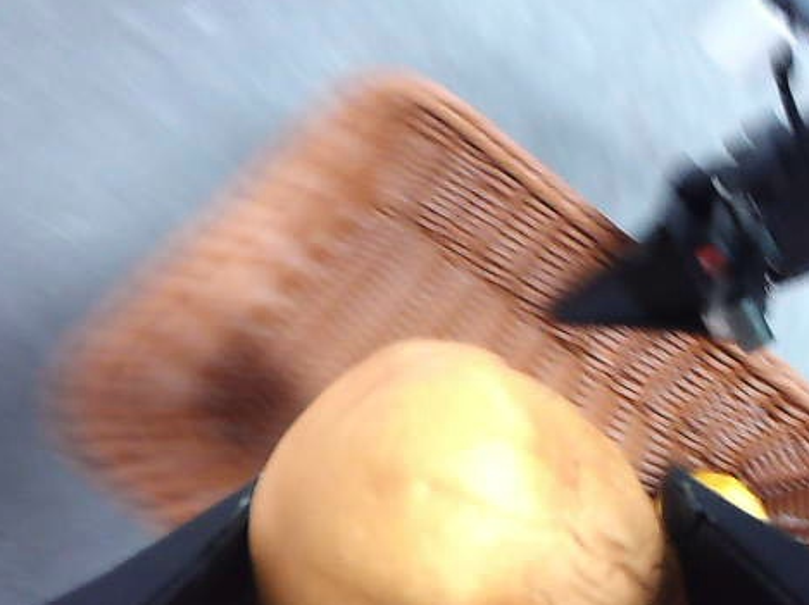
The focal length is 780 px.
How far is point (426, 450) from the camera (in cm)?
9.7
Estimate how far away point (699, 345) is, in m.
0.37
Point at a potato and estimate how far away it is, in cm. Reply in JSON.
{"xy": [468, 566], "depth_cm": 9.1}
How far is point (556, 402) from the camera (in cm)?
11.3
